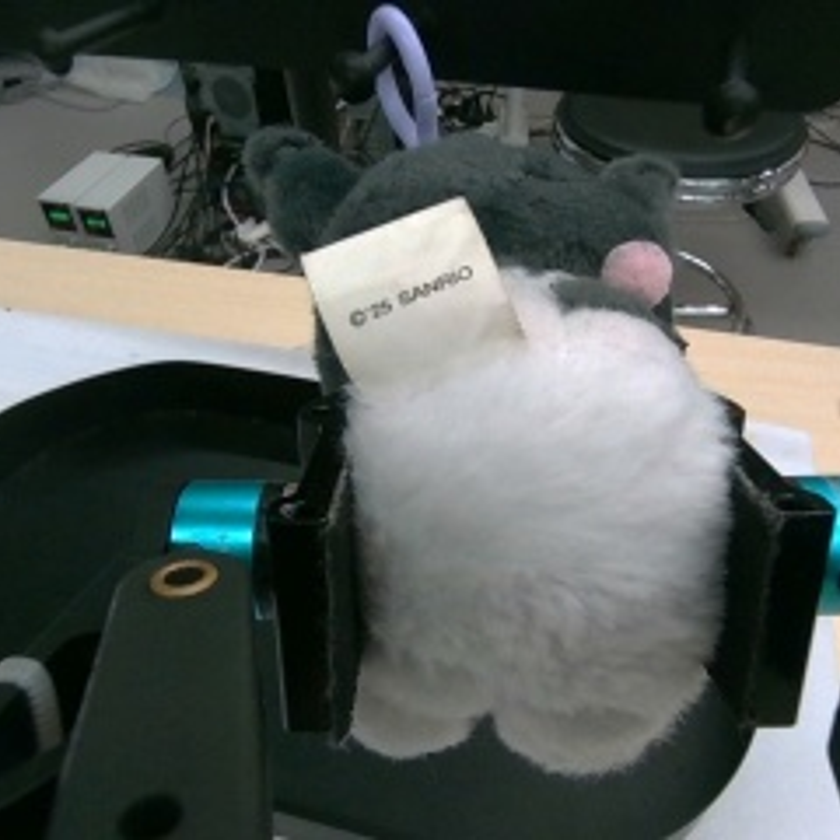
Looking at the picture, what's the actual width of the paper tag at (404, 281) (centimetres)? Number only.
2.1
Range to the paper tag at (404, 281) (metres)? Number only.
0.089
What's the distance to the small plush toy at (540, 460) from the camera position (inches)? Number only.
3.3
